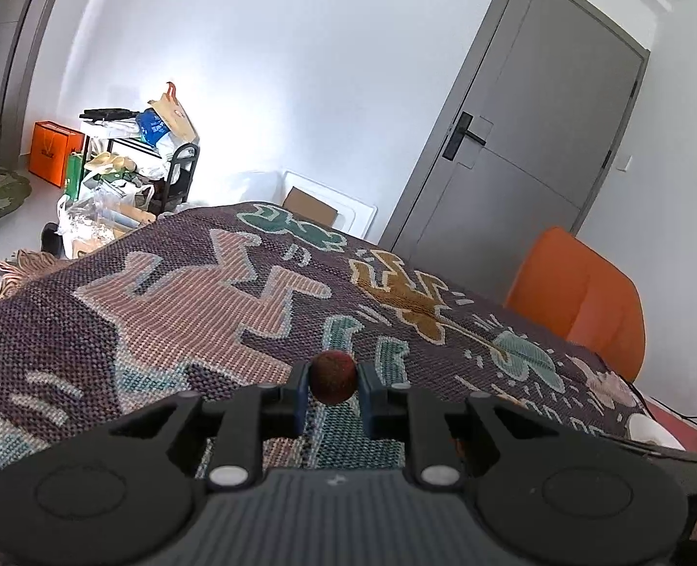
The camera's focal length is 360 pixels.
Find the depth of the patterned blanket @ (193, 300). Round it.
0.23 m

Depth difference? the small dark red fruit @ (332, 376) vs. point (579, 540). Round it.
0.10 m

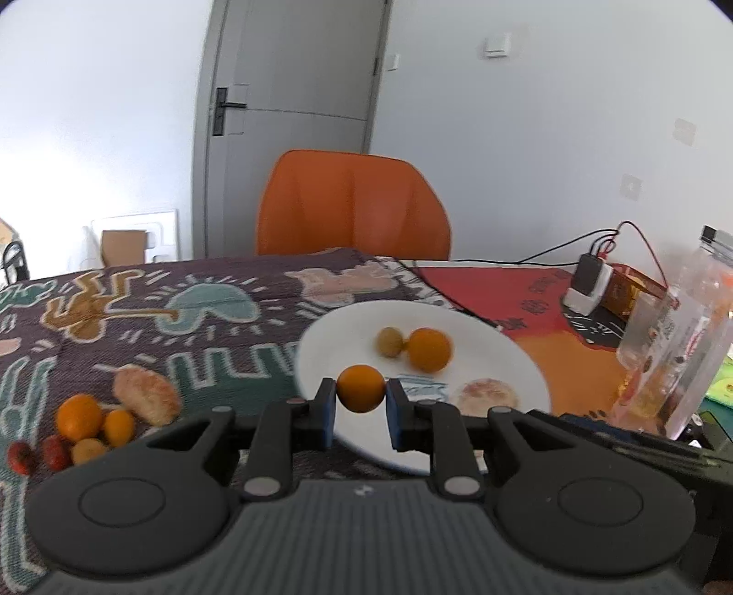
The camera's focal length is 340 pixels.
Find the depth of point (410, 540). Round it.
0.05 m

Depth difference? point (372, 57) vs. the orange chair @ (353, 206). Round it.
0.62 m

